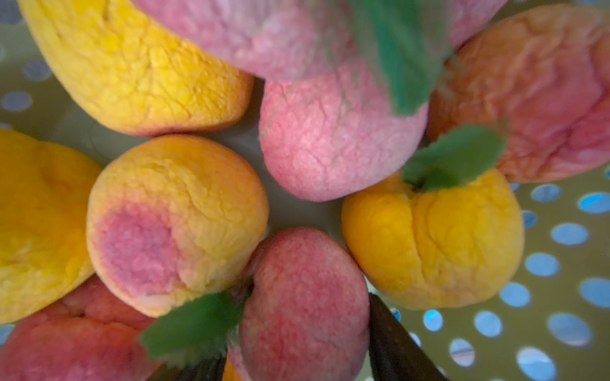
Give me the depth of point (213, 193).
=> 2.7 inches
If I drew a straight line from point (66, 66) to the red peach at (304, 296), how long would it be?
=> 3.7 inches
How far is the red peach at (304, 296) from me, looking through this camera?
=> 2.7 inches
